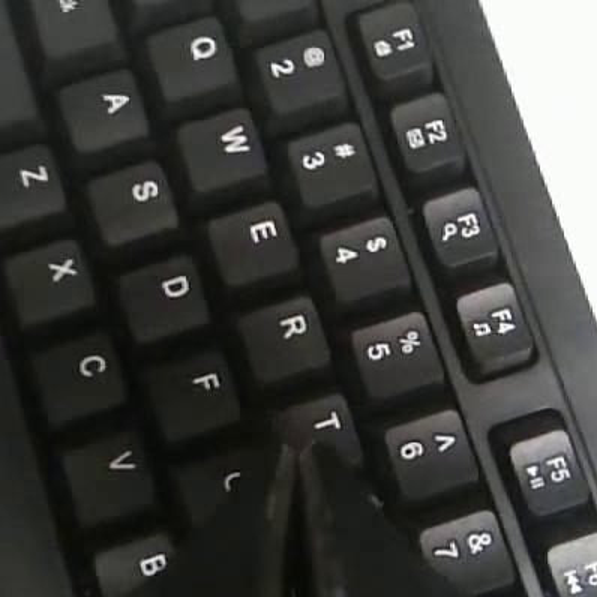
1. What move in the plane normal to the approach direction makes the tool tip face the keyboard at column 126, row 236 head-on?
3.1 cm left / 4.2 cm up
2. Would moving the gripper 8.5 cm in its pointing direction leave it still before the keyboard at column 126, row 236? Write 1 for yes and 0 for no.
0
